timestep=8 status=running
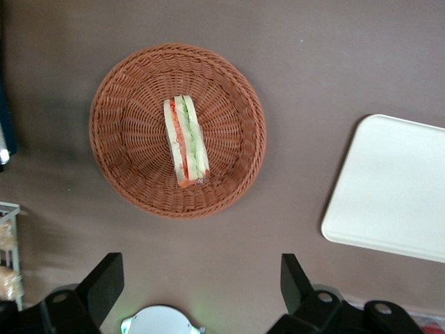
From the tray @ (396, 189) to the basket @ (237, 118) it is 34 cm.
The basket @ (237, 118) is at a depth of 47 cm.
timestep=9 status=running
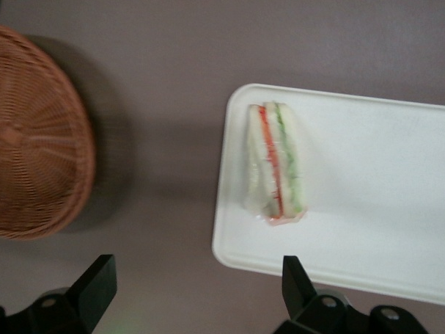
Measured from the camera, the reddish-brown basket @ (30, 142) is 41 cm away.
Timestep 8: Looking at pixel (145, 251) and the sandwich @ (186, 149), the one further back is pixel (145, 251).
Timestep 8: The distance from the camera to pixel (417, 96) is 47 cm.
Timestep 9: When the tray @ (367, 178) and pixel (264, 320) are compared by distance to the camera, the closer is the tray @ (367, 178).
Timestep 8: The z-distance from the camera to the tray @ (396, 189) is 52 cm.
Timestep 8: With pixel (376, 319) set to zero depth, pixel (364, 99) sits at 38 cm.
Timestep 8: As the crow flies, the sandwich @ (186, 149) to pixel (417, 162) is 44 cm.
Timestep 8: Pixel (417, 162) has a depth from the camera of 51 cm.
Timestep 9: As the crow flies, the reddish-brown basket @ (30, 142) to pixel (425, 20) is 53 cm.
